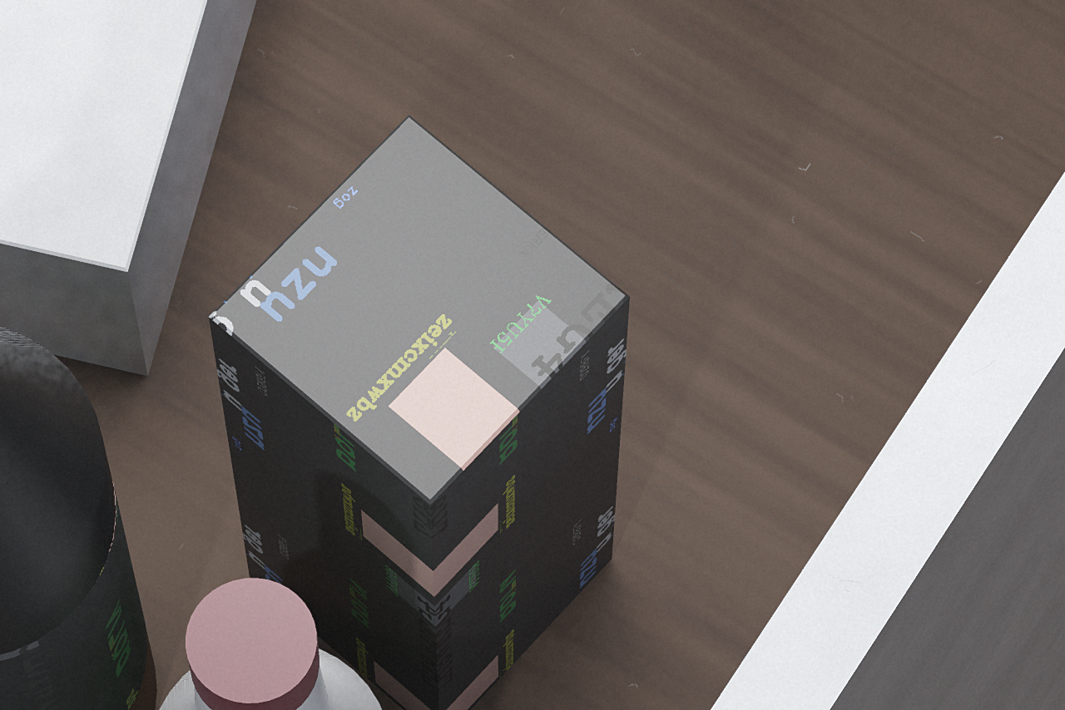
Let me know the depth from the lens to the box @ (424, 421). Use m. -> 1.12
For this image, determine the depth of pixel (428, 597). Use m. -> 1.19
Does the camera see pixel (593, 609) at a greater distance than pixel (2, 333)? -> Yes.
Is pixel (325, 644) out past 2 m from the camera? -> No.
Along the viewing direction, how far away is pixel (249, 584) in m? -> 1.08
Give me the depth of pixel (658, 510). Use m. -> 1.33
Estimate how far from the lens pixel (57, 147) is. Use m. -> 1.28
